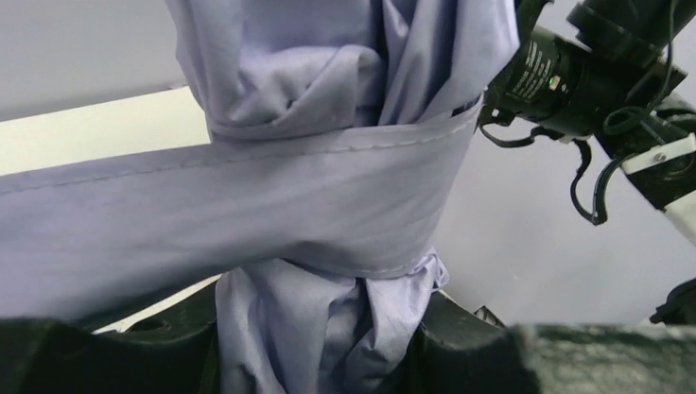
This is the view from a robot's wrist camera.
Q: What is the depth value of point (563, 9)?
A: 24.2 inches
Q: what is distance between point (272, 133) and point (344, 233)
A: 0.9 inches
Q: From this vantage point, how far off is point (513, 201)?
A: 29.5 inches
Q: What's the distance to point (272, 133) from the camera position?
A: 2.7 inches
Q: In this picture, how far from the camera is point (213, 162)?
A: 2.8 inches
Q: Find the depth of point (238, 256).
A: 3.0 inches
